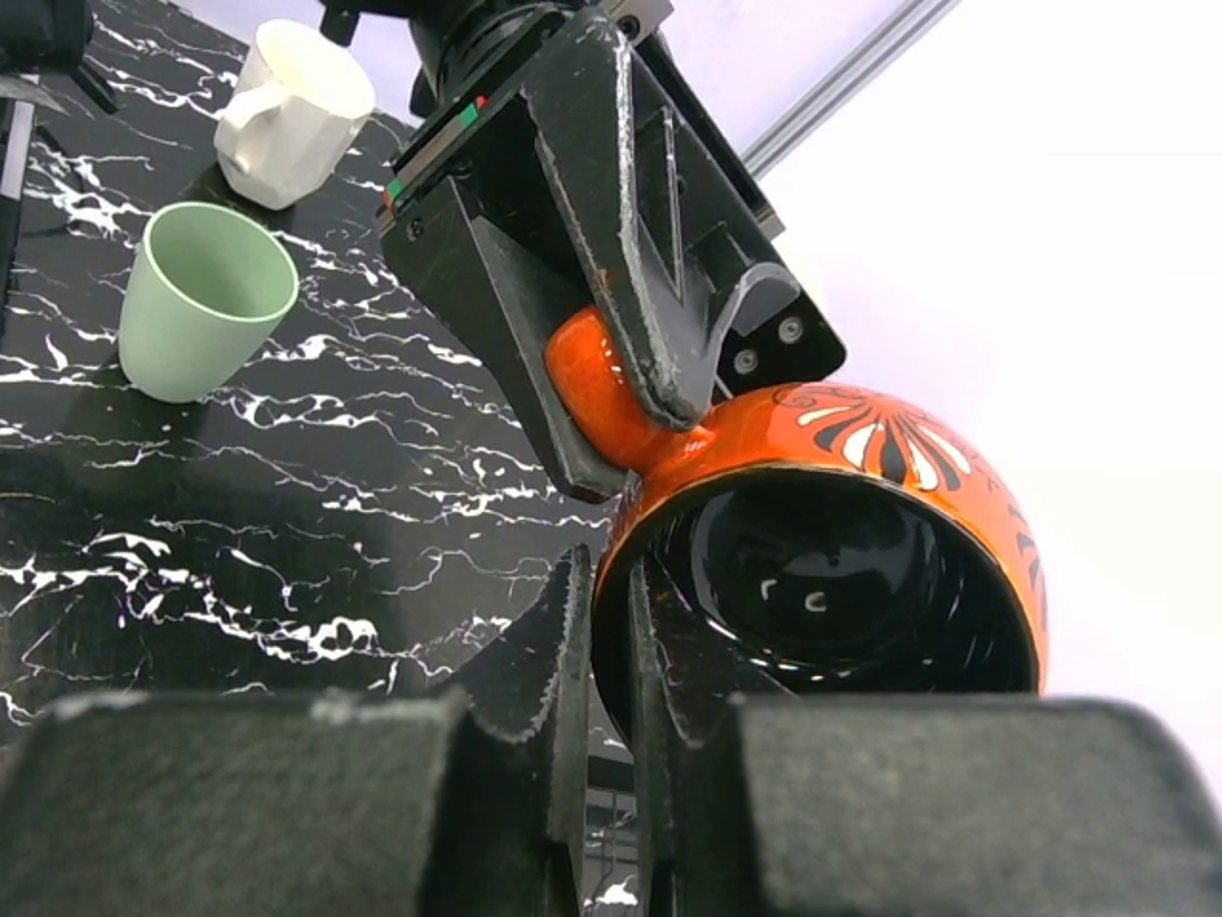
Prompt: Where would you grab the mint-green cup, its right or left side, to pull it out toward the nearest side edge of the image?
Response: left

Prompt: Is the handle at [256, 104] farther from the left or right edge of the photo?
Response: right

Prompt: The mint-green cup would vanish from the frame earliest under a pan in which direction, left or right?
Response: right

